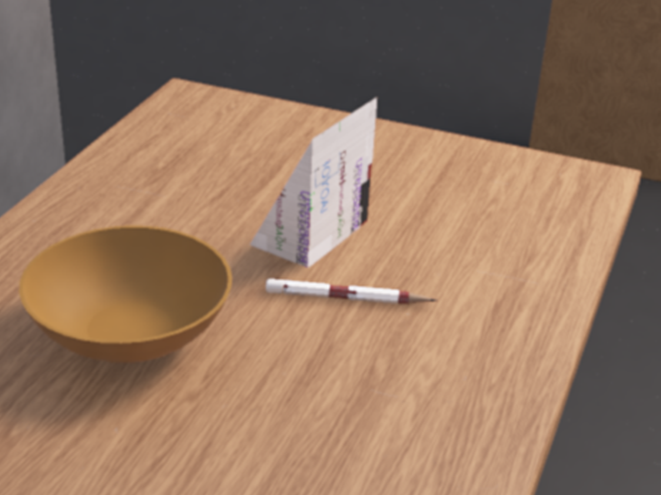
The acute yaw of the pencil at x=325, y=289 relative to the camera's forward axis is 86 deg.
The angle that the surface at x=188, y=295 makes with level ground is 40 deg.
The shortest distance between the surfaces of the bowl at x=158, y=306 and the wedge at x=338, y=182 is 3 inches.
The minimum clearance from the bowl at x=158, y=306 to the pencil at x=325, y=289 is 2 inches.
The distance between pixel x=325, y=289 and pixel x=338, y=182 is 4 inches.
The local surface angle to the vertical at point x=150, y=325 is 90 deg.
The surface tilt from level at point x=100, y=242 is 67 deg.
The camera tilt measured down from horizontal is 32 deg.
